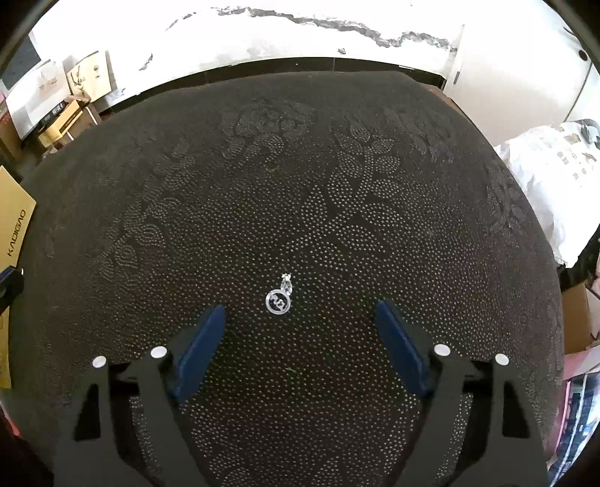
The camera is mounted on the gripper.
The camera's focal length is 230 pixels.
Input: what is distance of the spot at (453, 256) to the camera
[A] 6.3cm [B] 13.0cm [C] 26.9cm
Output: B
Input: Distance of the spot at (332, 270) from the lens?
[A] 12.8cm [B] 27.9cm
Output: A
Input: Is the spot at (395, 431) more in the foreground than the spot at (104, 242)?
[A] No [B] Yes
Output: B
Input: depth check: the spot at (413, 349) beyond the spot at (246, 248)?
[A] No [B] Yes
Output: A
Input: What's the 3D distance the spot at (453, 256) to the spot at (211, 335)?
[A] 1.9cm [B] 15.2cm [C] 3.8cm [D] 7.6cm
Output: B
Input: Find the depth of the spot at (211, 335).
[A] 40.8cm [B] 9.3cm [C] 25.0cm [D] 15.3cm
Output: B
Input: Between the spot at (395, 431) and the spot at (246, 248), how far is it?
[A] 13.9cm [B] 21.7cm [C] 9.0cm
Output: A
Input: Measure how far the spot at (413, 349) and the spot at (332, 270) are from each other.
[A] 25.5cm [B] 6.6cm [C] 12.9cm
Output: B
